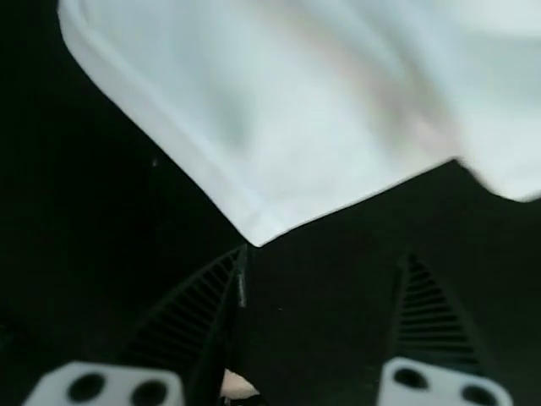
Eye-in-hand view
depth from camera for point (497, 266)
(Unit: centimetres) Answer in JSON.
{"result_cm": 16.9}
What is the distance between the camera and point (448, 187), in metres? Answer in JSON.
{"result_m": 0.159}
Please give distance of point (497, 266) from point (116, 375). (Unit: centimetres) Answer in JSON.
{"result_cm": 15.9}
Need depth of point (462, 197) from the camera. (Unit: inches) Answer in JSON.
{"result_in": 6.3}
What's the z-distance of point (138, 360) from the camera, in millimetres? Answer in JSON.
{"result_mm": 84}
